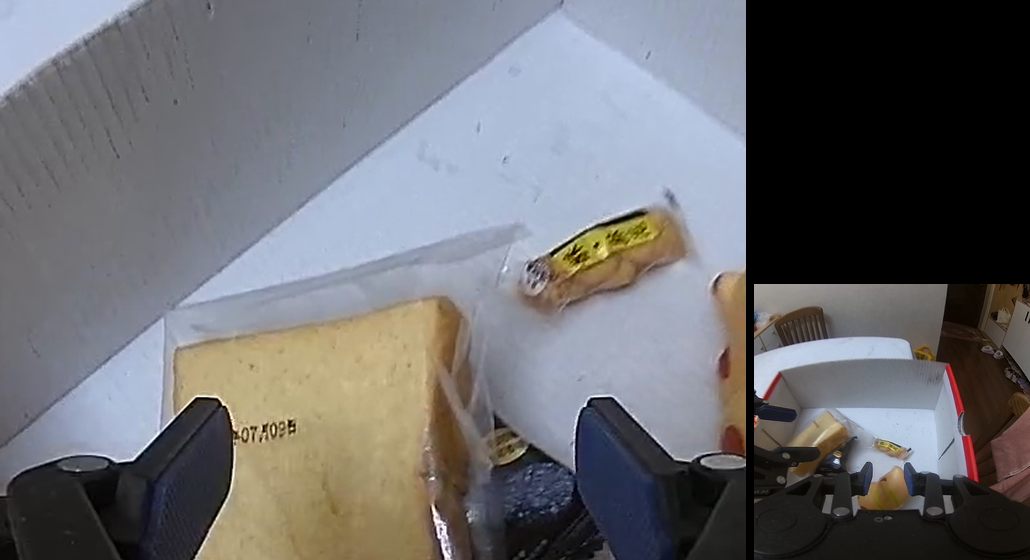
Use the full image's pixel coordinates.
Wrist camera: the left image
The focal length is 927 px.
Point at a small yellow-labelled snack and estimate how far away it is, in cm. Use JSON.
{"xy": [602, 258], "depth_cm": 26.5}
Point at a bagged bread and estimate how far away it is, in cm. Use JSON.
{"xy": [328, 485], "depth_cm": 20.1}
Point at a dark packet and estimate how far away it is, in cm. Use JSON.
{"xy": [539, 515], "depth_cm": 21.1}
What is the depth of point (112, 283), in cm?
24.9
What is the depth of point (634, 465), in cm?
11.2
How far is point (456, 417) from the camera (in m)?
0.21
